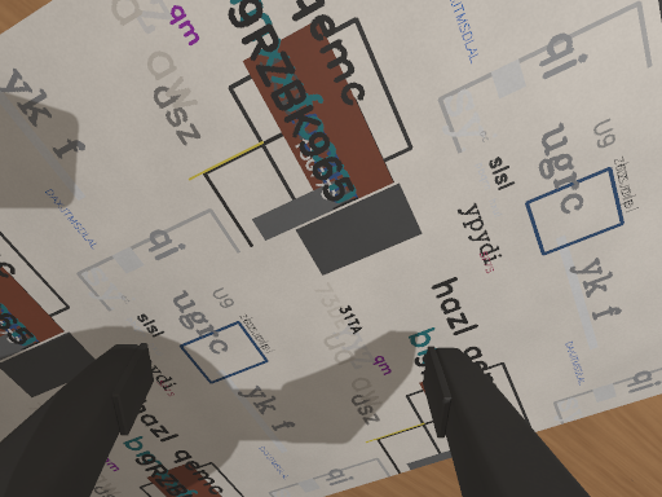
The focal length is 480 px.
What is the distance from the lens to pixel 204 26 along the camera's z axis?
0.409 feet

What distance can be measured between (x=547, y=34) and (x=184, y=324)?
145 mm

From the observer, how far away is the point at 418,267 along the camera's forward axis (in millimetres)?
159

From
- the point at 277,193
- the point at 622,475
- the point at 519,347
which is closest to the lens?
the point at 277,193

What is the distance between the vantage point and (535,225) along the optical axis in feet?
0.50

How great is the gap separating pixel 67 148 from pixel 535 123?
0.14 m

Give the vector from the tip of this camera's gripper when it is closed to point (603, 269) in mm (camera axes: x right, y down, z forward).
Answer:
(104, -30, 4)

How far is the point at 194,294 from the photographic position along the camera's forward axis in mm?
165

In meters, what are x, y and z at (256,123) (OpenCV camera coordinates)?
(-0.021, -0.036, 0.137)

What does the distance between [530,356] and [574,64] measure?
0.10 metres

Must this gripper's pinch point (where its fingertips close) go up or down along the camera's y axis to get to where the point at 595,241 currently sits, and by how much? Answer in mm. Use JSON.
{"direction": "up", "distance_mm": 39}

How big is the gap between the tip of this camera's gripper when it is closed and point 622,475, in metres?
0.16

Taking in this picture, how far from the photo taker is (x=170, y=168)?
0.471 feet

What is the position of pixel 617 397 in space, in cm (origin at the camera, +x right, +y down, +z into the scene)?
(11.2, 5.8, 18.6)

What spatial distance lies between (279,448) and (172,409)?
0.05m

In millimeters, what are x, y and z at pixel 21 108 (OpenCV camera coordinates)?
(-88, -40, 135)

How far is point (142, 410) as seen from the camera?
0.632ft

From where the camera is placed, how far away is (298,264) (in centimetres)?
15.9

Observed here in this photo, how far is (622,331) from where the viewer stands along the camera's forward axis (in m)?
0.17

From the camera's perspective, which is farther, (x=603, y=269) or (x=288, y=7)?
(x=603, y=269)

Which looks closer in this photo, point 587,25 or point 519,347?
point 587,25

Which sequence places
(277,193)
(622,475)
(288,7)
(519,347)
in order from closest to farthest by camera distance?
(288,7) < (277,193) < (519,347) < (622,475)

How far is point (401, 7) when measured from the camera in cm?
12.2

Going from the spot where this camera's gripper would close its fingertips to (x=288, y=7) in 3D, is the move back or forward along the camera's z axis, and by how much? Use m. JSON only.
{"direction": "back", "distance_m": 0.033}

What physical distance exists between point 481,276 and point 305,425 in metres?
0.09

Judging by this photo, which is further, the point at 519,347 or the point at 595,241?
the point at 519,347

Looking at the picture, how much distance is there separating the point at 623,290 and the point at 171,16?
164 mm
